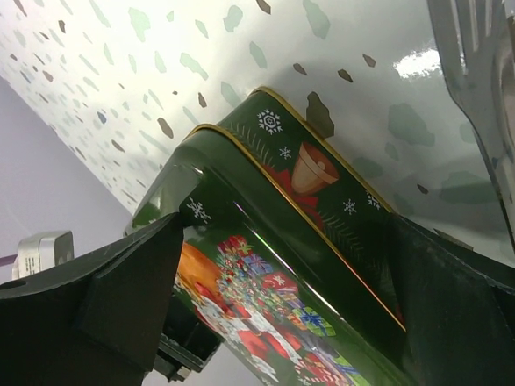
(1) you're the gripper. is the dark green Christmas-patterned tin @ (283, 272) less than 6 centimeters from your fingertips?
Solution: Yes
